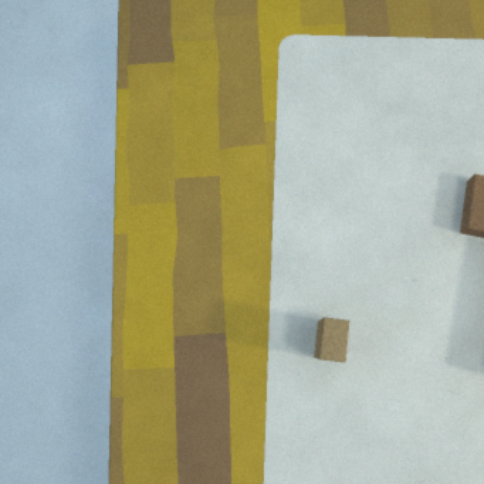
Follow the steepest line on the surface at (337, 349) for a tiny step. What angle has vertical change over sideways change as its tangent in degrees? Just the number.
0
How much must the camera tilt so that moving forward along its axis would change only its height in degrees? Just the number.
13
